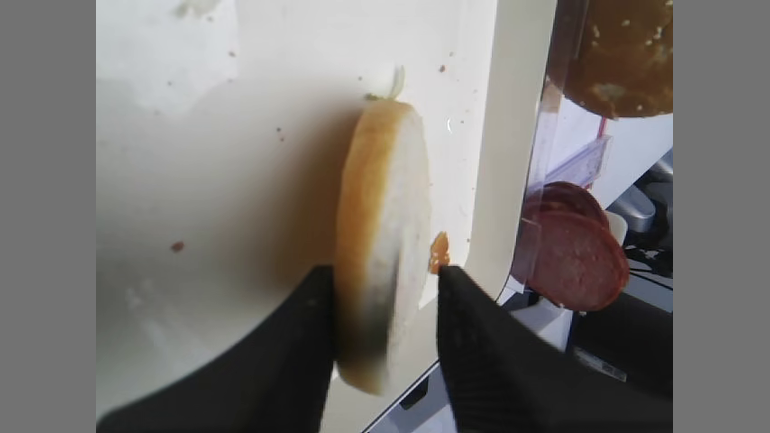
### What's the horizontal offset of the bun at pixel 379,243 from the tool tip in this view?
The left-right offset of the bun at pixel 379,243 with respect to the end effector is 0.1 inches to the left.

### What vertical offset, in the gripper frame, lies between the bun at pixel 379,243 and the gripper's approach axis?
In the end effector frame, the vertical misalignment between the approach axis and the bun at pixel 379,243 is 0.8 inches up.

